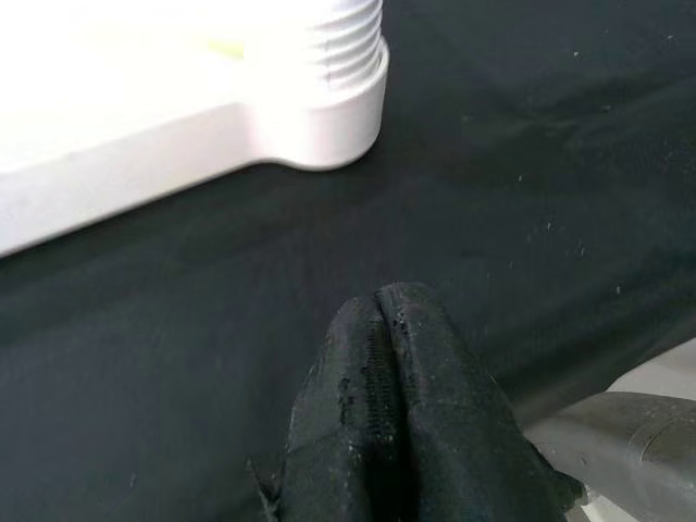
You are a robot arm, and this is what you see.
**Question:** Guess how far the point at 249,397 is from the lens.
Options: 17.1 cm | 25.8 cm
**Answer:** 17.1 cm

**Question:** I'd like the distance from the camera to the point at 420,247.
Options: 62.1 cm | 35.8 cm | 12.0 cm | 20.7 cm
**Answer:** 20.7 cm

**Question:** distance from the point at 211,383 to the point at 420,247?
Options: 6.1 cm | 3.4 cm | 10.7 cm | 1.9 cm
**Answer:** 10.7 cm

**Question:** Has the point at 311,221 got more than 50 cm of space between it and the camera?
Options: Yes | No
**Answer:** No

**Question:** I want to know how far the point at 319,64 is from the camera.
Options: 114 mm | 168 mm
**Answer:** 168 mm

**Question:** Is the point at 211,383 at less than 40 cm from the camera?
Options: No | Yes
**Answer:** Yes

